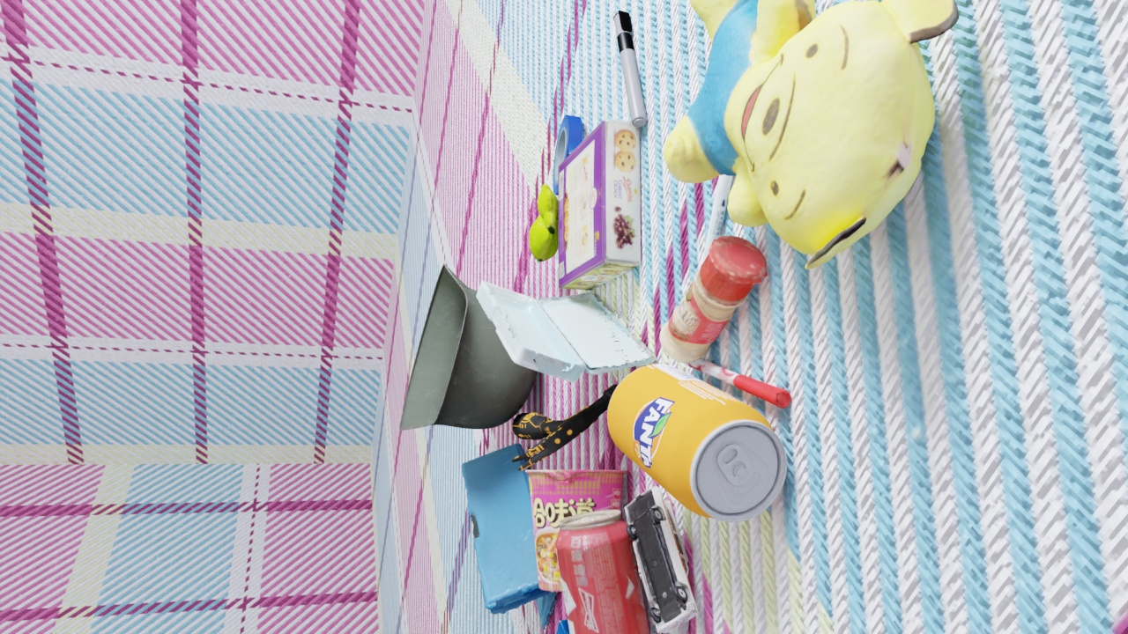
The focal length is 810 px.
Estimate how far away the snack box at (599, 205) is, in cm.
83.8
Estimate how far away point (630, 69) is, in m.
0.794
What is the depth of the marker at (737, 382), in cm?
59.0
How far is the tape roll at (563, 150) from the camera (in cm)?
96.3
